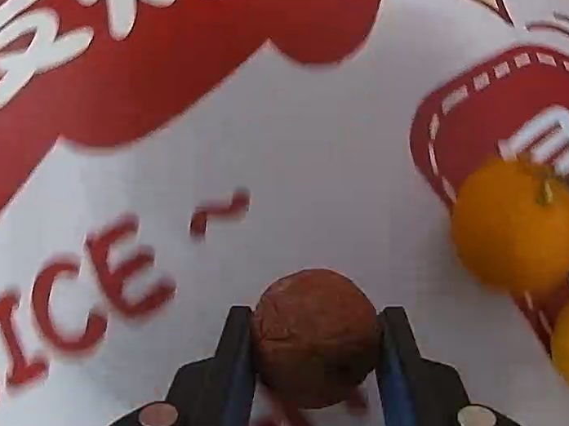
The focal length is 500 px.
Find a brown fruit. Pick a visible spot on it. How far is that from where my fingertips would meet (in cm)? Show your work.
Where the fingertips would meet: pixel (307, 328), depth ~ 13.1 cm
Brown fruit: pixel (314, 348), depth ~ 10.2 cm
Forward = object depth - fingertip depth = 10.2 - 13.1 = -2.9 cm
Right of the fingertips ~ 0.2 cm
Down from the fingertips ~ -0.3 cm
Total distance = sqrt(forward**2 + right**2 + down**2) = sqrt((-2.9)**2 + 0.2**2 + (-0.3)**2) = 2.9 cm
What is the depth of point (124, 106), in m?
0.17
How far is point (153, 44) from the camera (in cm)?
17.4
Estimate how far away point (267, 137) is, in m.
0.16
